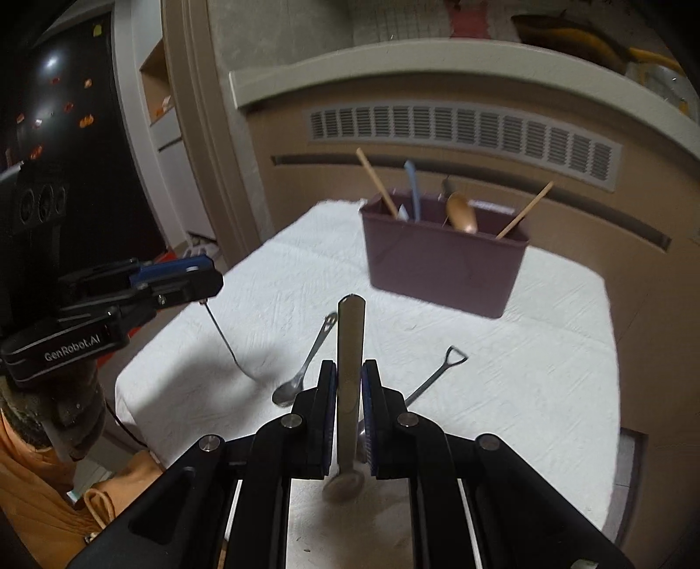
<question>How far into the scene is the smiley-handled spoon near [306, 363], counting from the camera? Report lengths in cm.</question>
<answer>27.9</answer>
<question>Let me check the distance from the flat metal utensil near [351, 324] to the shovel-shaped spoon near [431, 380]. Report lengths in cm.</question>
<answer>17.0</answer>
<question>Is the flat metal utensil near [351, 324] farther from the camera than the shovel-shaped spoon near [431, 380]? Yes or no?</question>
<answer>no</answer>
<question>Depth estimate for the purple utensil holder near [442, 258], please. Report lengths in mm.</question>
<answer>273</answer>
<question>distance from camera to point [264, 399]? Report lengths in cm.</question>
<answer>24.9</answer>
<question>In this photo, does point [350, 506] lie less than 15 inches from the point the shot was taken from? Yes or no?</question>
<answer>yes</answer>
